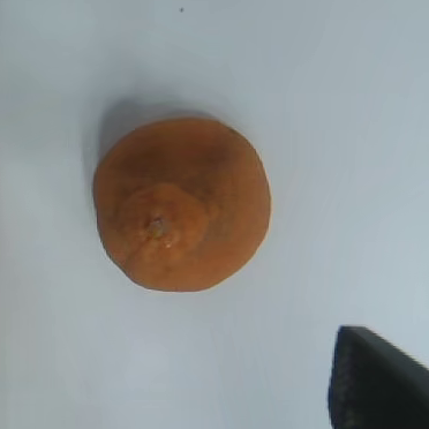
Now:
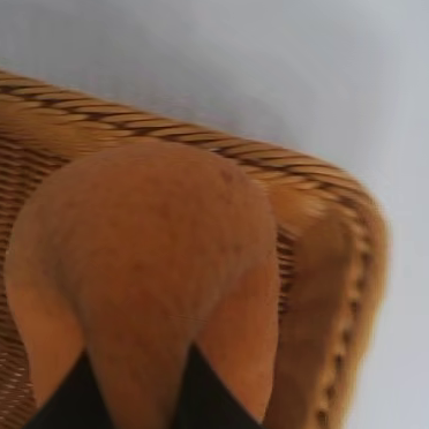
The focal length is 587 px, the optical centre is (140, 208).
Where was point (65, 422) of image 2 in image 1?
on the gripper
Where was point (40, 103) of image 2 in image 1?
out of view
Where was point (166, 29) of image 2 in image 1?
out of view
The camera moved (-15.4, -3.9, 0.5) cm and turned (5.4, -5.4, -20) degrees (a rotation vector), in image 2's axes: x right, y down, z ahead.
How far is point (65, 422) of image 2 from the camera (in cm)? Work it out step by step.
In image 1: it moves with the camera, so can't triangulate
Depth ~ 8.0 cm
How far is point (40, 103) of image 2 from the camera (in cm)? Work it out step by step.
In image 1: out of view, so can't triangulate
Depth ~ 27.4 cm
